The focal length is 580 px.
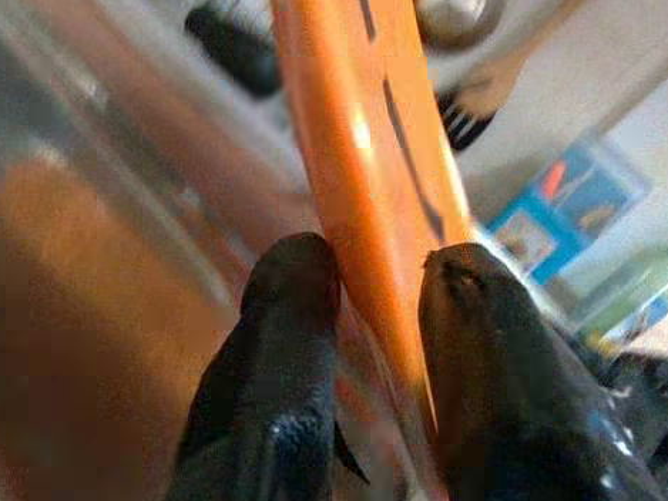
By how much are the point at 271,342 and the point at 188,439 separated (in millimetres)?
14

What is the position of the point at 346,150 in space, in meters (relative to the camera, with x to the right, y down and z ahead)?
(0.002, -0.015, 0.085)

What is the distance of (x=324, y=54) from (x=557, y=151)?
0.71 meters

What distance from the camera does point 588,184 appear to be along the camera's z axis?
67.2 centimetres

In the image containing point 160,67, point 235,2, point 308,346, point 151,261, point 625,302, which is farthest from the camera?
point 625,302

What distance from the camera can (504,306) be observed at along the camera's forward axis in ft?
0.25

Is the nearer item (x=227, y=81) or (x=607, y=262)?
(x=227, y=81)

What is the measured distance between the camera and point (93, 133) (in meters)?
0.23

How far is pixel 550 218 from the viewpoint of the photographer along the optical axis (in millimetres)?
673

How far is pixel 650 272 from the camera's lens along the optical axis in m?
0.67

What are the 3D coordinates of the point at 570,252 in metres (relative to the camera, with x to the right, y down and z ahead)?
(0.274, 0.002, 0.672)

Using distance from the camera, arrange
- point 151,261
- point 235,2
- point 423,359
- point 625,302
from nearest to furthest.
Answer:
point 423,359 < point 151,261 < point 235,2 < point 625,302

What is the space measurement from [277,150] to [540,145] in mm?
468

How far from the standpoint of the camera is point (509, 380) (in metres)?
0.07

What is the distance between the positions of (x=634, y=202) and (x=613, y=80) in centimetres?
15.3

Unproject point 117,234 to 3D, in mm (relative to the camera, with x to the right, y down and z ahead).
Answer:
(-91, -7, 240)

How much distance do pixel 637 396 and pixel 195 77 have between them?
309 millimetres

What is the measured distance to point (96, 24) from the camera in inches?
13.86

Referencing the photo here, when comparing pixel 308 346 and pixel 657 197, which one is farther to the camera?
pixel 657 197

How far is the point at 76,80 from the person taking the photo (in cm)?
25.4

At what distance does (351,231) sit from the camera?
89mm

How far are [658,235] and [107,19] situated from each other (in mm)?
655
